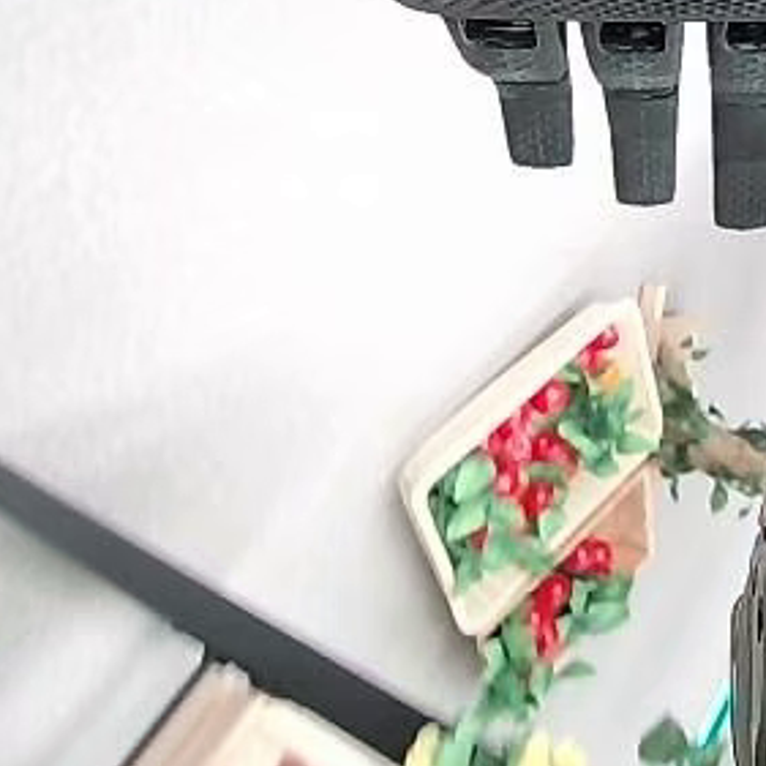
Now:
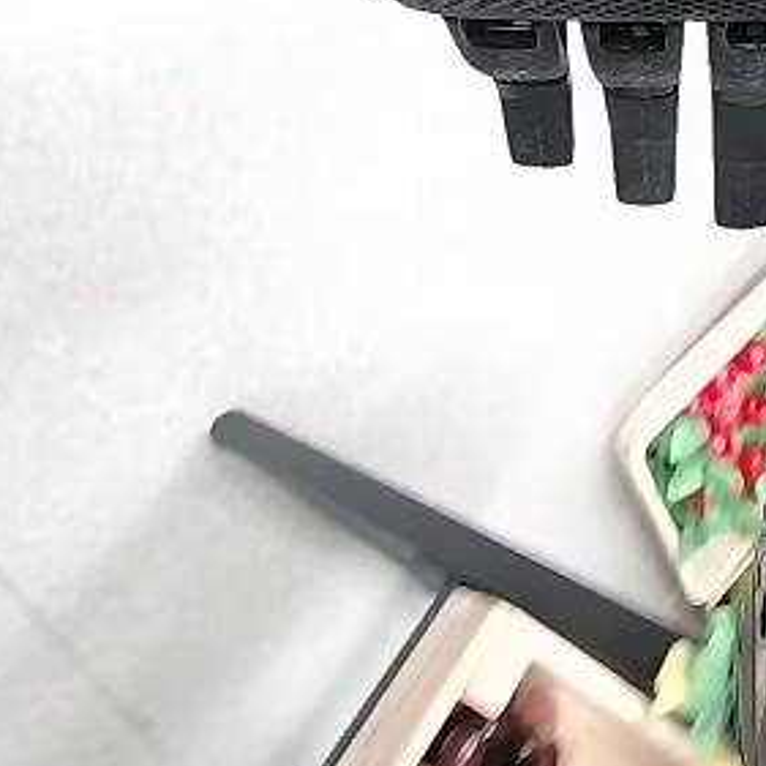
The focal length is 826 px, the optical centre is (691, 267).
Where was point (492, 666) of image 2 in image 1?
[246, 757]
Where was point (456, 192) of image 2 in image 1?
[256, 231]
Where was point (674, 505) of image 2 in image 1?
[453, 542]
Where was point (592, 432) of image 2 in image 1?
[377, 468]
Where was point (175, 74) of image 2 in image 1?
out of view
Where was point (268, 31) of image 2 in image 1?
[63, 62]
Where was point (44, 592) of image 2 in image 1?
out of view
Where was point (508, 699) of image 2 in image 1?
out of view
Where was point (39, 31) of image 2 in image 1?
out of view
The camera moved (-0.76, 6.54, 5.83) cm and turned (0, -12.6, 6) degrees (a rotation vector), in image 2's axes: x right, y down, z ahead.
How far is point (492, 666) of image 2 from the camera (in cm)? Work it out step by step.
Same point in image 1: (246, 757)
Lens distortion: small
Corrected for the turn = (246, 757) rotated by (0, 12.6, -6) degrees = (506, 749)
Shift in y = 749 - 666 = 83 px
Pixels from centre = 749 - 267 = 482 px
Depth = (focal length * move down - pixels from centre * move ahead) / shift = (826 * 6.54 - 482 * 5.83) / 83 = (5402.04 - 2810.06) / 83 = 2591.98 / 83 = 31.2 cm
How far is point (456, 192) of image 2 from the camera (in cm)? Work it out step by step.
Same point in image 1: (256, 231)
Lens distortion: small
Corrected for the turn = (256, 231) rotated by (0, 12.6, -6) degrees = (466, 267)
Shift in y = 267 - 192 = 75 px
Pixels from centre = 267 - 267 = 0 px
Depth = (focal length * move down - pixels from centre * move ahead) / shift = (826 * 6.54 - 0 * 5.83) / 75 = (5402.04 - 0) / 75 = 5402.04 / 75 = 72.0 cm
